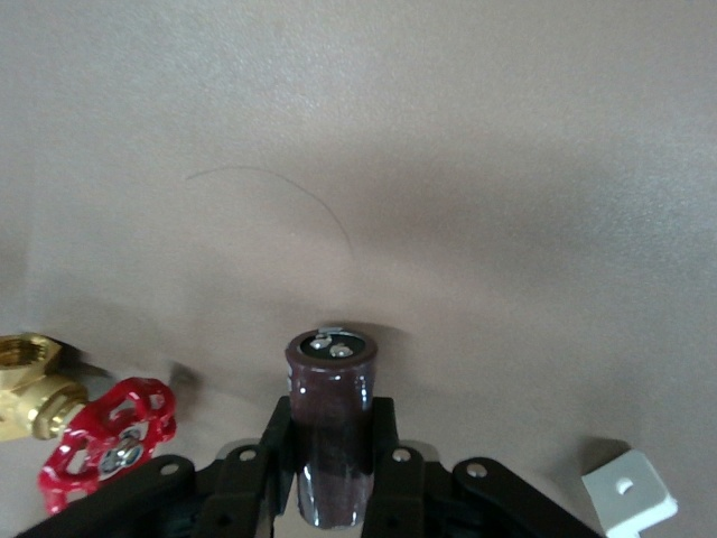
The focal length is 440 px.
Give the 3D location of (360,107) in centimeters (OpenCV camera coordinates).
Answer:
(-0.1, -5.4, 14.0)

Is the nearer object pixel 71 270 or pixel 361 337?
pixel 361 337

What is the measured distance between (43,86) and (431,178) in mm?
137

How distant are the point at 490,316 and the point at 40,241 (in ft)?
0.565

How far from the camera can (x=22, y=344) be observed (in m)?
0.172

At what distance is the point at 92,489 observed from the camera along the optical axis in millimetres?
143

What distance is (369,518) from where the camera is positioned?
8.6cm

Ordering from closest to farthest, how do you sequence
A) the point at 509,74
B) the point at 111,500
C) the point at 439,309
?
the point at 111,500
the point at 509,74
the point at 439,309

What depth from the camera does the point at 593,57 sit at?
0.427 ft

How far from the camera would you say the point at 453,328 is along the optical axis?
160mm

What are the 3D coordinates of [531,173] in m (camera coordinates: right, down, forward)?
(0.055, -0.033, 0.142)

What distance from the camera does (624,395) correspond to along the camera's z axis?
0.162m

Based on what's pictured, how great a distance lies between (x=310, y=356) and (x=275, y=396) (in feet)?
0.169

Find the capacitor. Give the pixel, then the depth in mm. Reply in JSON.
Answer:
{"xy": [329, 425], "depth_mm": 131}

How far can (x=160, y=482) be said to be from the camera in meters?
0.104

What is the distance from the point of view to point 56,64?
0.476 ft

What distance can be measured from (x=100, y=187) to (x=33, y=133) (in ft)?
0.094

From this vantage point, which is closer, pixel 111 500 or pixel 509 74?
pixel 111 500
